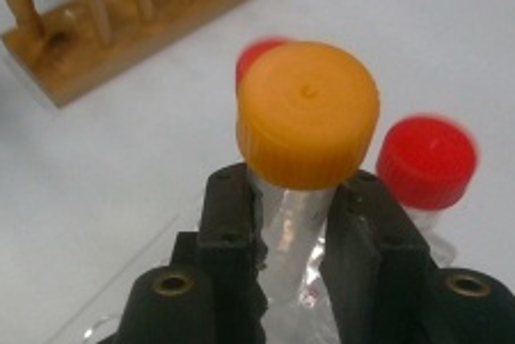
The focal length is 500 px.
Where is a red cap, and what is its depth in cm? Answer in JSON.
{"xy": [426, 161], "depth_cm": 10.8}
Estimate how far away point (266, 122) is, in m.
0.064
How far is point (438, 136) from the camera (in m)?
0.112
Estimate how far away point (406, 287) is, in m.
0.075
